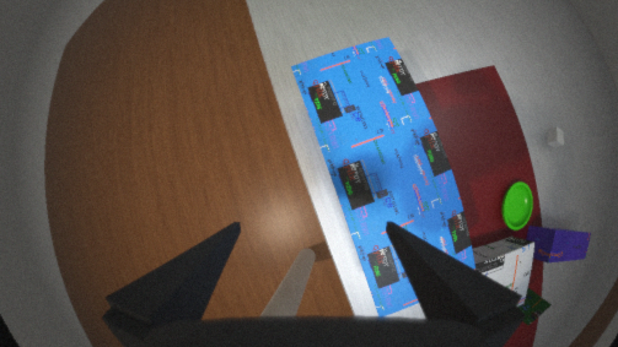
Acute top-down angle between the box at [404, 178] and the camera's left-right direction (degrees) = 71°
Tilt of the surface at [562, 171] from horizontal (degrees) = 0°
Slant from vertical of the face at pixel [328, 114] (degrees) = 90°
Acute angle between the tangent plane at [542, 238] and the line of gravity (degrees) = 0°
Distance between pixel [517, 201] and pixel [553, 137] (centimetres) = 12.4 centimeters
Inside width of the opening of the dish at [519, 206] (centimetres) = 5.4 centimeters
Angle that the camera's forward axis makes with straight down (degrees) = 8°
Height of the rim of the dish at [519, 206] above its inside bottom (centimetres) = 0.9 centimeters
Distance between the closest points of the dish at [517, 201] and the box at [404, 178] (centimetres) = 9.2 centimeters
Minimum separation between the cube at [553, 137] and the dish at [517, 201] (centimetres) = 9.6 centimeters
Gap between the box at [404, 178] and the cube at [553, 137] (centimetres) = 24.0 centimeters
